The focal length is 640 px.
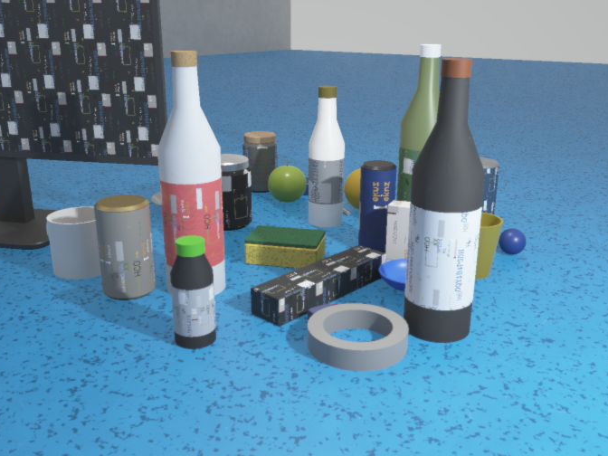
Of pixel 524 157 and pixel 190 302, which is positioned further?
pixel 524 157

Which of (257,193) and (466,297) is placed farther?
(257,193)

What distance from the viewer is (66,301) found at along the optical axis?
2.619 feet

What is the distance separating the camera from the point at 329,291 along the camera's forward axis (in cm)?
79.0

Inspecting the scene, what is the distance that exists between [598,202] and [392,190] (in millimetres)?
531

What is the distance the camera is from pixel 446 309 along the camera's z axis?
687 millimetres

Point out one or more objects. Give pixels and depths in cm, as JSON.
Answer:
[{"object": "ball", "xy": [512, 241], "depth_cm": 93.6}, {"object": "can", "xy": [375, 203], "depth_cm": 93.1}, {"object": "jar", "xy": [260, 157], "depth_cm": 125.4}]

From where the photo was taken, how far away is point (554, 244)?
1000mm

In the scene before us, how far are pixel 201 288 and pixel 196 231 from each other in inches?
5.05

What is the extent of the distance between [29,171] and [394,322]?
1.070 metres

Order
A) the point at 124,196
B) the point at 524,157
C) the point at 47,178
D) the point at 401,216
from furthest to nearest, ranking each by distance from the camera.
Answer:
the point at 524,157
the point at 47,178
the point at 401,216
the point at 124,196

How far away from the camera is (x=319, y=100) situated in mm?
1033

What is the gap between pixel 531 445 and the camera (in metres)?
0.534

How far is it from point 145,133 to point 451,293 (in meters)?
0.527

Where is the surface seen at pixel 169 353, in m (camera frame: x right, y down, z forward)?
(-0.143, 0.134, 0.678)

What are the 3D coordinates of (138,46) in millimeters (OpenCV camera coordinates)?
(-238, -261, 916)

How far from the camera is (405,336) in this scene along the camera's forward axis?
66.5cm

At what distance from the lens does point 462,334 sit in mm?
706
